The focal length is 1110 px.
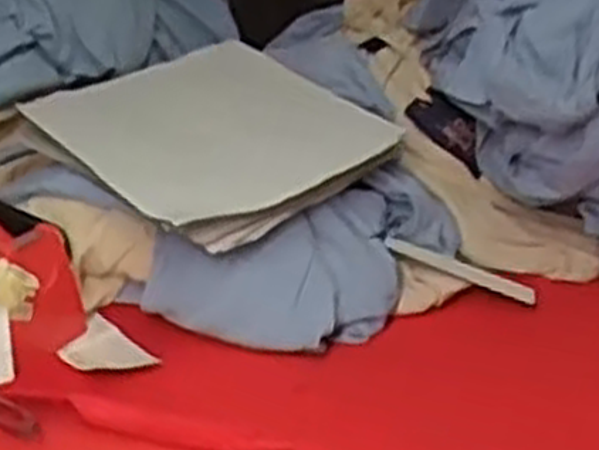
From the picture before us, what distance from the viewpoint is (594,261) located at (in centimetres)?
87.1

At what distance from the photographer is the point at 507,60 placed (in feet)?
2.65

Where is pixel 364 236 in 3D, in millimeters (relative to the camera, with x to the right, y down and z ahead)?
(48, 9, 857)

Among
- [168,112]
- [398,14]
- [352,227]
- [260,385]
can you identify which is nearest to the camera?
[260,385]

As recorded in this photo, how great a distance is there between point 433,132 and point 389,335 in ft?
0.72

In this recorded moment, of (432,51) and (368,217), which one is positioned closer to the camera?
(368,217)

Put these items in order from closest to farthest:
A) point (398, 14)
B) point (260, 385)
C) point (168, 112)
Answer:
1. point (260, 385)
2. point (168, 112)
3. point (398, 14)

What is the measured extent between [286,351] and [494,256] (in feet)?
0.67

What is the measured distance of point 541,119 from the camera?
81.7cm

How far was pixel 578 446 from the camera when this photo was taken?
724 millimetres

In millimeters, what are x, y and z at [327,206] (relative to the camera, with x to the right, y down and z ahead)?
(20, -14, 858)

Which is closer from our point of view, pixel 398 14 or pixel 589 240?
pixel 589 240

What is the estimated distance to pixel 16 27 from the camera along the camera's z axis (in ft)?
3.36

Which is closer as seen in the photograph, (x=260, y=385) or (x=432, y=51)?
(x=260, y=385)

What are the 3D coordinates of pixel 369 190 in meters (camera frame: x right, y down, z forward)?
(0.054, -0.026, 0.885)

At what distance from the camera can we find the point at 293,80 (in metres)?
0.96

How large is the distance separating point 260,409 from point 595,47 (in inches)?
13.13

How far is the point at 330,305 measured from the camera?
0.80m

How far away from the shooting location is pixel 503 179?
0.91 metres

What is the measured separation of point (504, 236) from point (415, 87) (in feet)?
0.49

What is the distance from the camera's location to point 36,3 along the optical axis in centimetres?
104.0

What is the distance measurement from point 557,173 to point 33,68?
48.2 cm

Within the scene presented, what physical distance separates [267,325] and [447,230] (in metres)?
0.19
